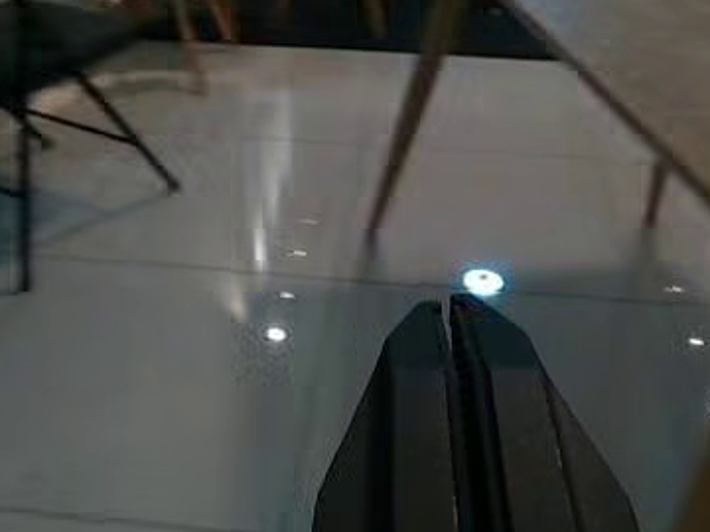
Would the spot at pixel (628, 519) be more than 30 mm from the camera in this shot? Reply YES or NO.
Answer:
YES
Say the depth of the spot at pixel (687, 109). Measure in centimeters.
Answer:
Depth: 46.6 cm.
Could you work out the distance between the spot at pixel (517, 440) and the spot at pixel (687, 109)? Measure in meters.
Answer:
It comes to 0.439 m.
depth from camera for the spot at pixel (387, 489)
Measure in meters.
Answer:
0.074 m, roughly.
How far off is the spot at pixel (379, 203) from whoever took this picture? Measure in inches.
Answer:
About 57.4 in from the camera.
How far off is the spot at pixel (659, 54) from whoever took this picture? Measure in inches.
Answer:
The depth is 21.2 in.
